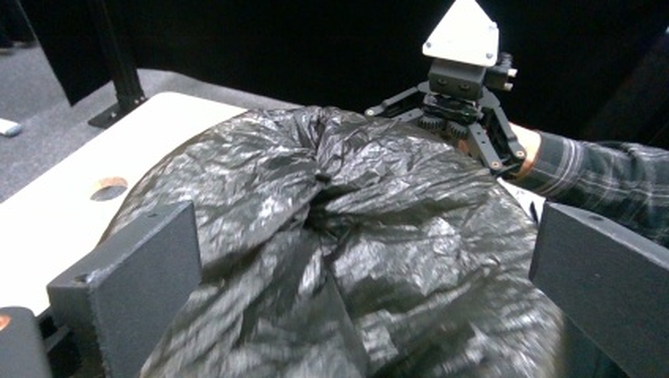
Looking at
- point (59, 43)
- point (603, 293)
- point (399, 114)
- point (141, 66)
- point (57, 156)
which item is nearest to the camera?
point (603, 293)

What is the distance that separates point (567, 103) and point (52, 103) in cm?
228.5

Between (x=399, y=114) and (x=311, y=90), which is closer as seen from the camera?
(x=399, y=114)

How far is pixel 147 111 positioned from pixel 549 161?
59.1cm

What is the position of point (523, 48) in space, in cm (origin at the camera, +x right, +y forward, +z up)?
(63.8, 115.1, 47.9)

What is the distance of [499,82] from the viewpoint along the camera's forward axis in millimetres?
295

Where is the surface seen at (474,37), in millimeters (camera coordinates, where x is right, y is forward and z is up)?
(112, 274, 123)

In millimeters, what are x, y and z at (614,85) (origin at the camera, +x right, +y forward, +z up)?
(972, 1179, 360)

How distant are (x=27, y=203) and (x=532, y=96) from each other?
4.729 ft

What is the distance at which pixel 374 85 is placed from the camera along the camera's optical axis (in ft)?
4.357

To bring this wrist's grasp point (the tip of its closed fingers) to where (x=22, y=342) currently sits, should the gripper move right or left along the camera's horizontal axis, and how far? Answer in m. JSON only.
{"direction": "left", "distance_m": 0.053}

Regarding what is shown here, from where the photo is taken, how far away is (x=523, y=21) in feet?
3.585

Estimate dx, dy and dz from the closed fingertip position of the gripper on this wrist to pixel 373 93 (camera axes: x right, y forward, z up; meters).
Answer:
(0.143, 1.240, 0.386)

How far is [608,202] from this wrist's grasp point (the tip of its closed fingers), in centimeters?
39.0

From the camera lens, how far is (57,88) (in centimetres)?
176.4

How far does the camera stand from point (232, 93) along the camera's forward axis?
65.70 inches

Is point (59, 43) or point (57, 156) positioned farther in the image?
point (57, 156)

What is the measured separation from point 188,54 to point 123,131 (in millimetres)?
1116

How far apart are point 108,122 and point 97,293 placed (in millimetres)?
1855

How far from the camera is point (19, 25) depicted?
6.628 ft

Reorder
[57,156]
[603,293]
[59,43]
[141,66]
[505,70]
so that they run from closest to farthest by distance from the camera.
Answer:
1. [603,293]
2. [505,70]
3. [59,43]
4. [57,156]
5. [141,66]

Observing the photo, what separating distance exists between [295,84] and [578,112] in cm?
109.7

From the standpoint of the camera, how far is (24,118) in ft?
5.113

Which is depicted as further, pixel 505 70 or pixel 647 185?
pixel 647 185

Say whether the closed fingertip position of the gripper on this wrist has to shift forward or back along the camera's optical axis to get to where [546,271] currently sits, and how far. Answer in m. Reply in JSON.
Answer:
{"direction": "back", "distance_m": 0.027}

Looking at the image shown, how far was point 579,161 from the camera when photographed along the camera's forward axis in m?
0.370

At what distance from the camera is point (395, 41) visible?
119.2 cm
